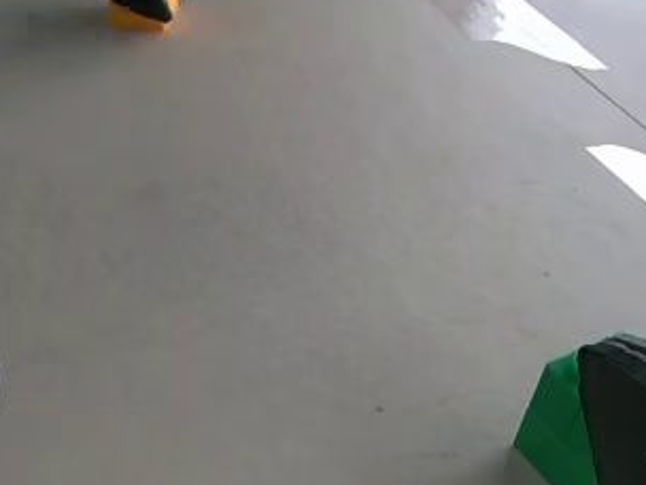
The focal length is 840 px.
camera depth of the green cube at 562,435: 23 centimetres
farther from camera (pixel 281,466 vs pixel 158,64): Pixel 158,64
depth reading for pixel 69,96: 38 centimetres
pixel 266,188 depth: 34 centimetres
